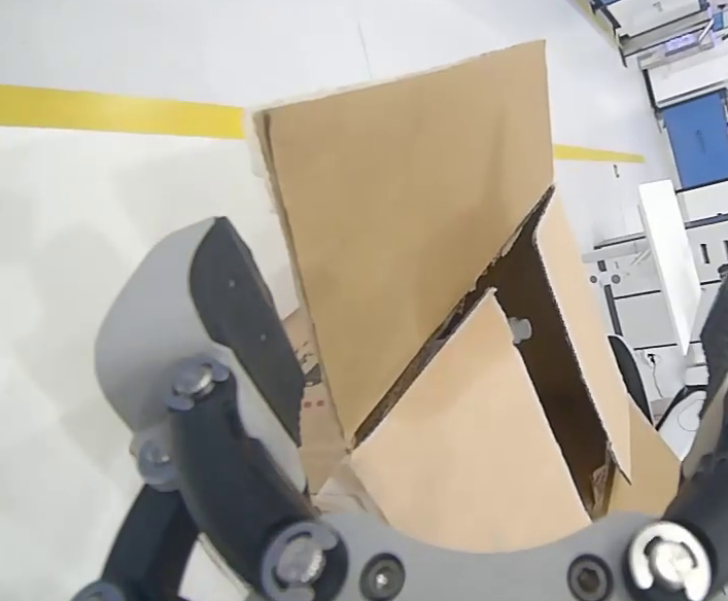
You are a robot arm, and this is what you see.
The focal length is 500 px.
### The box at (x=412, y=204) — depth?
roughly 7.8 in

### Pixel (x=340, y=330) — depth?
roughly 7.1 in

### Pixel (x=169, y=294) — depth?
roughly 3.7 in

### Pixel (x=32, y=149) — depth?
roughly 11.0 in

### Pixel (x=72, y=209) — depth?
roughly 11.5 in

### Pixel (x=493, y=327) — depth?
roughly 10.3 in

